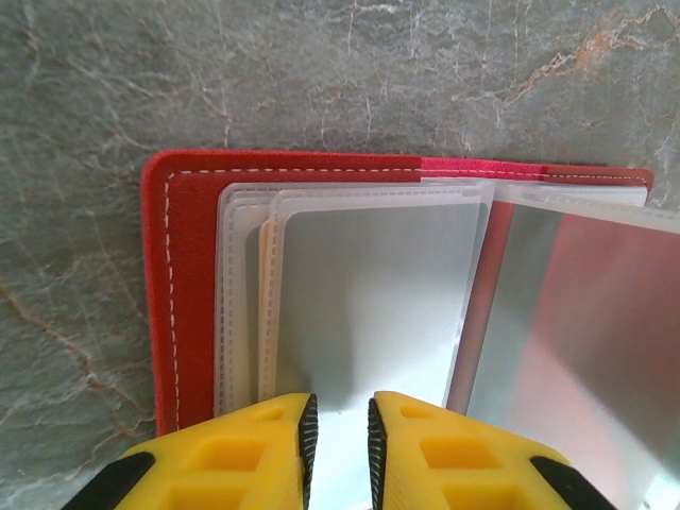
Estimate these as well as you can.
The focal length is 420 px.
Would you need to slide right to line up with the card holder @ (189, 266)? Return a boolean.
False

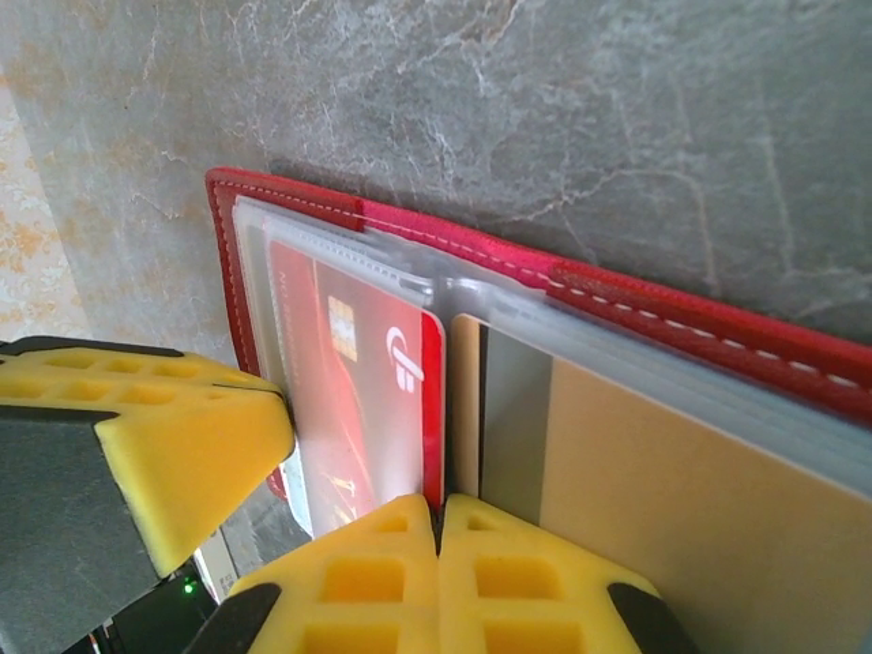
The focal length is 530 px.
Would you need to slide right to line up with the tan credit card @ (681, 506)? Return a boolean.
True

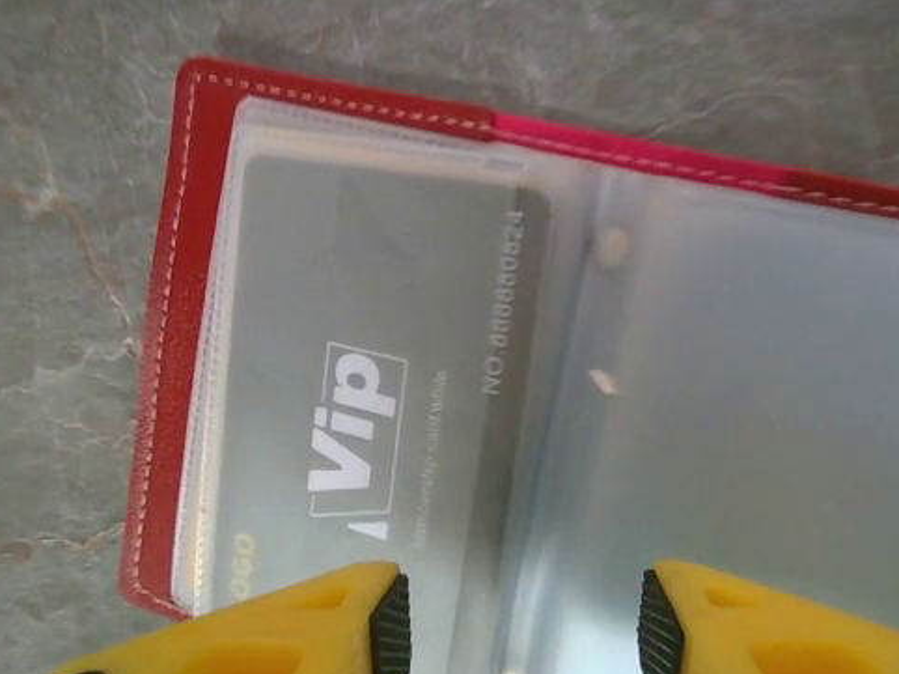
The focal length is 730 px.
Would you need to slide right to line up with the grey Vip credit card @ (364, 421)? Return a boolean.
False

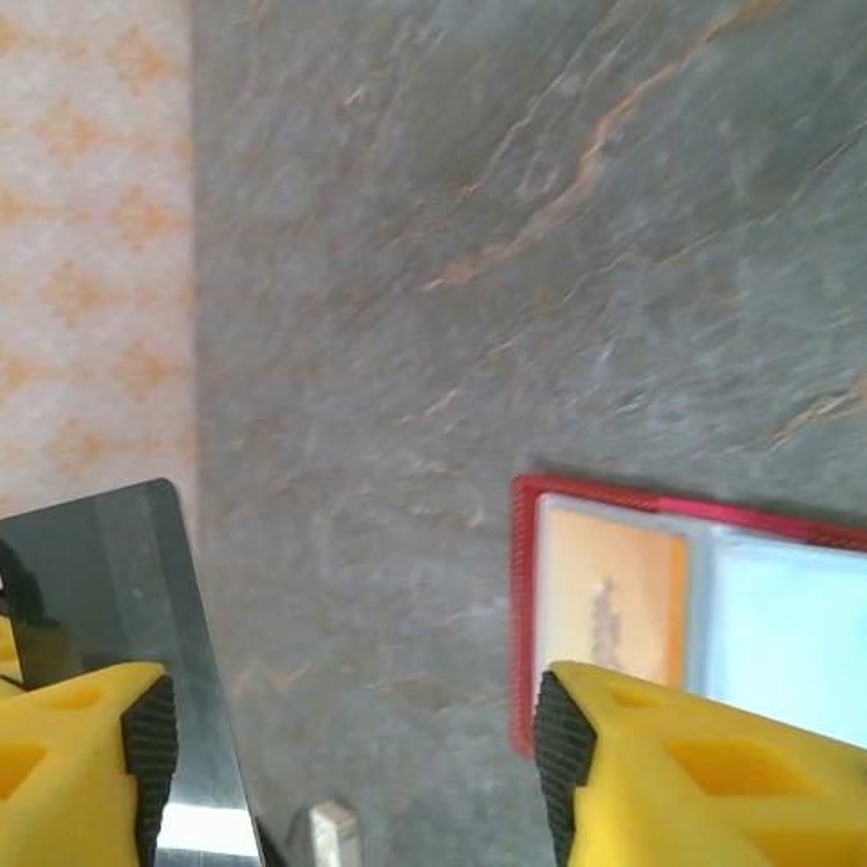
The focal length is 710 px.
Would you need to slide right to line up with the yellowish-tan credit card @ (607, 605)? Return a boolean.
True

